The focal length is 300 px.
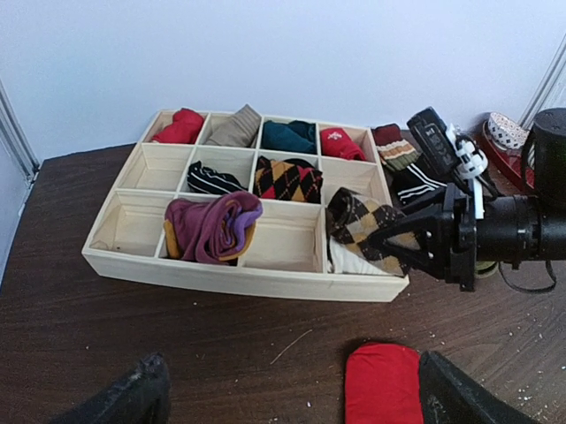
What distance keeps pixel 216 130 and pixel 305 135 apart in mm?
131

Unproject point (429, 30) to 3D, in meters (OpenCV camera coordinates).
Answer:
(0.245, -0.338, 0.416)

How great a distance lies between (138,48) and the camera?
33.9cm

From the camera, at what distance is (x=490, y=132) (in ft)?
1.911

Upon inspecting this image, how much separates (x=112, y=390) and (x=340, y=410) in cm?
24.2

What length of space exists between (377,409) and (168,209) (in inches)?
11.36

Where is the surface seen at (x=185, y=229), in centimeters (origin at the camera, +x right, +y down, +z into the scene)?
(-10.4, 0.9, 27.9)

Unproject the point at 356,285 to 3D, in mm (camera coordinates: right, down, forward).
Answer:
(66, 66, 290)

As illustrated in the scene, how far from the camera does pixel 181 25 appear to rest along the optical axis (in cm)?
33.5

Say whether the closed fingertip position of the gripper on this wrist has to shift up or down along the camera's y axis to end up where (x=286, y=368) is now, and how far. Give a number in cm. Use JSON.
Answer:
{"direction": "down", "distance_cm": 9.1}

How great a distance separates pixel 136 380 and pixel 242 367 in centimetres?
20.8

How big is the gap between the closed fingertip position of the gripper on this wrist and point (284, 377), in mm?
191

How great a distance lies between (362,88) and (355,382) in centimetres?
46.3

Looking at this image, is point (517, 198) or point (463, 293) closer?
point (517, 198)

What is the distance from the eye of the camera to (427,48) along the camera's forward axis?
1.460 feet

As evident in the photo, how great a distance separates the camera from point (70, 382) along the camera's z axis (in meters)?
0.213

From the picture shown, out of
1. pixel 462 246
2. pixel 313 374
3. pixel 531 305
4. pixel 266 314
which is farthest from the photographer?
pixel 531 305

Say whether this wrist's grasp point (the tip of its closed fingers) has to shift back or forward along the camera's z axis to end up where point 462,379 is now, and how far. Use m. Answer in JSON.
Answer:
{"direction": "back", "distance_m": 0.025}

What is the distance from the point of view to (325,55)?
426mm

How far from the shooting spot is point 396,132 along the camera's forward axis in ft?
1.659

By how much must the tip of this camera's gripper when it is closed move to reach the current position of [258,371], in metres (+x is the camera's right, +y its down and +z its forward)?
(-0.032, 0.092, 0.165)

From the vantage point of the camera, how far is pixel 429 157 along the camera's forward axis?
0.215 m

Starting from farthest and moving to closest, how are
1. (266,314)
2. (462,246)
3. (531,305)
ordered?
1. (531,305)
2. (266,314)
3. (462,246)

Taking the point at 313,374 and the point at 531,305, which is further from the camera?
the point at 531,305

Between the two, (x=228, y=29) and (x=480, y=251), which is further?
(x=228, y=29)

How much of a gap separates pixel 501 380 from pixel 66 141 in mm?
741

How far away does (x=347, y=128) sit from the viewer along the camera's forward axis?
1.470 feet
